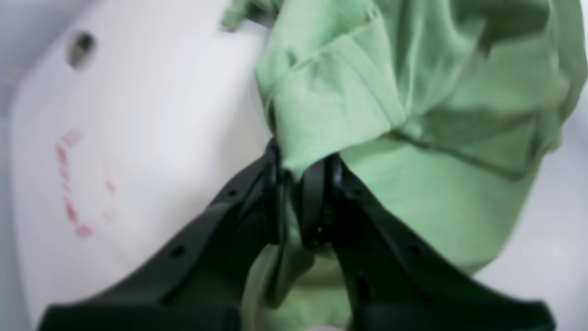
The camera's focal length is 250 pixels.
Question: What is the depth value of the surface at (166, 196)?
A. 323 millimeters
B. 227 millimeters
Answer: A

Question: Give me the depth of the surface at (63, 284).
A. 361 millimeters
B. 813 millimeters
C. 542 millimeters
D. 240 millimeters
Answer: A

Question: From where the camera is, is the surface at (112, 188) the more distant one compared to the surface at (20, 47)?
A. Yes
B. No
Answer: B

Question: Work out how far the surface at (153, 56) is from the camera's viewpoint.
A. 605 millimeters
B. 389 millimeters
Answer: B

Question: Give me the range from the camera to the surface at (154, 139).
A. 354 millimeters
B. 719 millimeters
Answer: A

Question: Checking: how far is the surface at (147, 109) from my camera right now?
A. 371 millimeters
B. 555 millimeters
C. 829 millimeters
Answer: A

Question: What's the as-the-crow-flies distance from the surface at (154, 139) to the surface at (166, 196)?
A. 162 millimeters
B. 293 millimeters
C. 89 millimeters
Answer: C

